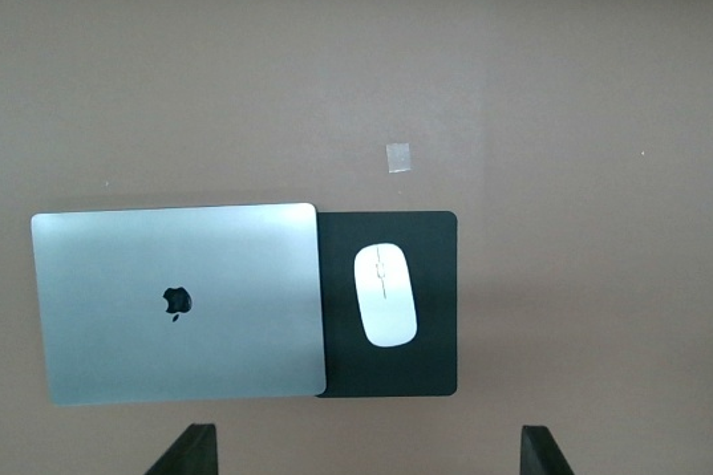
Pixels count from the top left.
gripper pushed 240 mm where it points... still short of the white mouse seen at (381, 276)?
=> Yes.
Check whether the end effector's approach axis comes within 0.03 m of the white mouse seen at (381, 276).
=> Yes.
